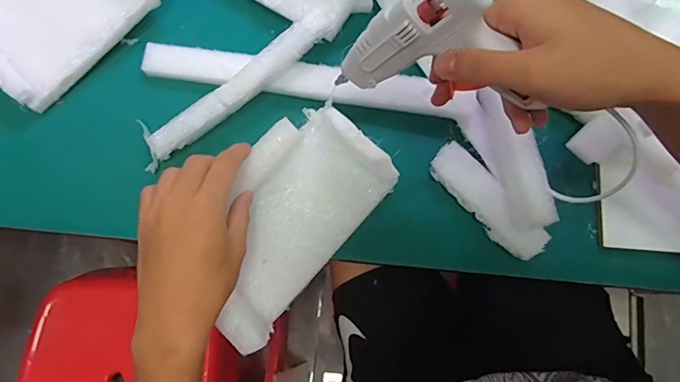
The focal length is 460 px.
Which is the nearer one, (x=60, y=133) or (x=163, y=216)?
(x=163, y=216)

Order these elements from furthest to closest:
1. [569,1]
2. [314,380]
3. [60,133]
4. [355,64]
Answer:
[314,380] → [60,133] → [355,64] → [569,1]

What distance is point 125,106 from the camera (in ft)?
1.544

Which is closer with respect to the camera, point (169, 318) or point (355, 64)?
point (169, 318)

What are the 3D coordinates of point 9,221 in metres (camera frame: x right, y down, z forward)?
(-0.318, 0.029, 0.442)

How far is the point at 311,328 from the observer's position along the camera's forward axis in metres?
1.153

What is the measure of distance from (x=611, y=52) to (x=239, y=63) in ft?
1.055

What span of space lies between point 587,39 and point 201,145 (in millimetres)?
334

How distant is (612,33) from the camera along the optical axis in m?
0.249

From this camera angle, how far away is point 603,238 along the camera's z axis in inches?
16.67

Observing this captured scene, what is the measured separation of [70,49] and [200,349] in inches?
12.87

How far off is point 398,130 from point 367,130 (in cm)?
3.0

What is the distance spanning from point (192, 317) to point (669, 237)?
41.7 centimetres

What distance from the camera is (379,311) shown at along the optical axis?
60.3 cm

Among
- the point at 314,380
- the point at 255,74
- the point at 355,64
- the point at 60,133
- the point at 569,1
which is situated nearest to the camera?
the point at 569,1

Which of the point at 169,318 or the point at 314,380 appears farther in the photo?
the point at 314,380

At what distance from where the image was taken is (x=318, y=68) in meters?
0.441

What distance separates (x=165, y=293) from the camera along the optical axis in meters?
0.293

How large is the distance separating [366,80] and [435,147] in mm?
140

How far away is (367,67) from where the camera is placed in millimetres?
319

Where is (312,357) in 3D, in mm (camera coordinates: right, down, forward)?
(-67, 413, 1134)

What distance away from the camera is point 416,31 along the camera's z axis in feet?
0.912

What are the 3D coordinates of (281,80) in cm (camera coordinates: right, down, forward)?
(-5.6, -10.8, 44.5)
